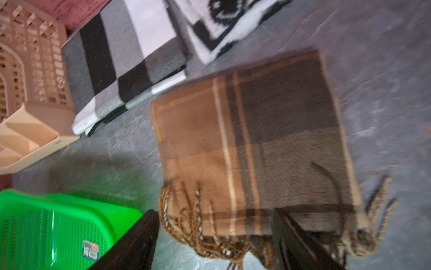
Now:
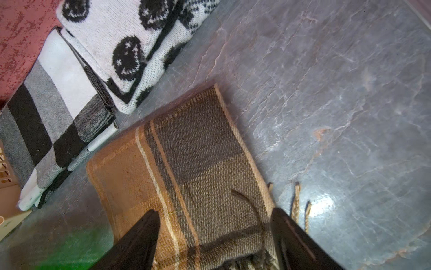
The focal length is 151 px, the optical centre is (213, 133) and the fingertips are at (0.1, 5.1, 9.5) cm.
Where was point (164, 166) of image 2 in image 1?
[240, 122]
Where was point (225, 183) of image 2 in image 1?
[306, 154]
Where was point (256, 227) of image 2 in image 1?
[335, 206]
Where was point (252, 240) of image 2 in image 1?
[327, 218]
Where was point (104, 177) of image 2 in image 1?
[168, 119]
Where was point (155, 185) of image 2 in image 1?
[224, 138]
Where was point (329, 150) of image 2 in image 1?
out of view
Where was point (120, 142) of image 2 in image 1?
[193, 88]
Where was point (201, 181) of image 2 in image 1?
[278, 145]
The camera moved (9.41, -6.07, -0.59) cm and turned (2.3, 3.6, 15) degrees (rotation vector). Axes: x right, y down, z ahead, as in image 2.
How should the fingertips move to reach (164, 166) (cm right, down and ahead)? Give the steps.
In image 1: (240, 122)
Lens distortion: small
With the camera's turn undone = (240, 122) rotated by (-2.3, -3.6, -15) degrees = (227, 123)
Disparity in x = 227 - 164 = 63 px
Pixels from centre = 227 - 213 = 14 px
Depth = (focal length * move right - pixels from centre * move ahead) / disparity = (151 * 9.41 - 14 * (-0.59)) / 63 = (1420.91 - (-8.26)) / 63 = 1429.17 / 63 = 22.7 cm
Right of the camera ≈ -7.3 cm
Down from the camera ≈ 4.6 cm
Offset = (right, down, depth) - fingertips = (-7.3, 4.6, 22.7) - (0.1, 5.1, 9.5) = (-7.4, -0.5, 13.2) cm
Between the fingers? no
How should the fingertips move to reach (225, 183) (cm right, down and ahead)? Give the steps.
In image 1: (306, 154)
Lens distortion: small
With the camera's turn undone = (306, 154) rotated by (-2.3, -3.6, -15) degrees = (297, 136)
Disparity in x = 297 - 225 = 72 px
Pixels from centre = 297 - 213 = 84 px
Depth = (focal length * move right - pixels from centre * move ahead) / disparity = (151 * 9.41 - 84 * (-0.59)) / 72 = (1420.91 - (-49.56)) / 72 = 1470.47 / 72 = 20.4 cm
Right of the camera ≈ 1.7 cm
Down from the camera ≈ 6.3 cm
Offset = (right, down, depth) - fingertips = (1.7, 6.3, 20.4) - (0.1, 5.1, 9.5) = (1.6, 1.2, 10.9) cm
Between the fingers? no
